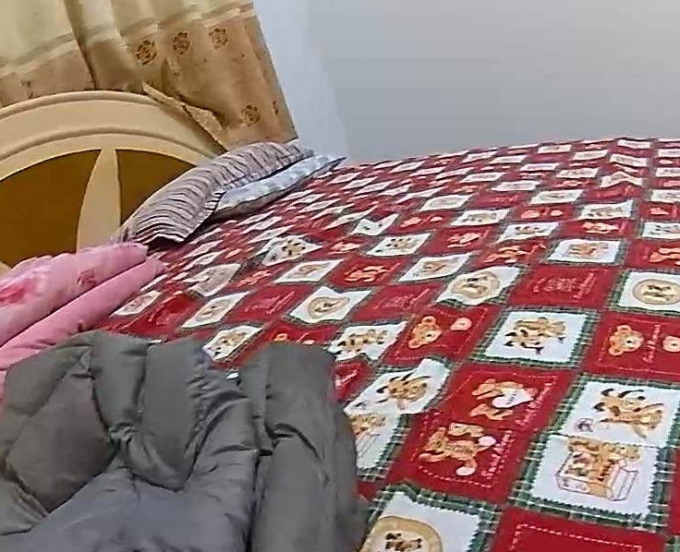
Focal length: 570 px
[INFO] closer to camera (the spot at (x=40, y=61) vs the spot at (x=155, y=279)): The spot at (x=155, y=279)
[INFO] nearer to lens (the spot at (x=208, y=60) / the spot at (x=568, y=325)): The spot at (x=568, y=325)
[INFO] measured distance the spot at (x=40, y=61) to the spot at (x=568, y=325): 1610mm
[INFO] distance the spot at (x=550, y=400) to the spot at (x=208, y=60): 1848mm
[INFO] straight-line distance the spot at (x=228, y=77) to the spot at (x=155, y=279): 1103mm
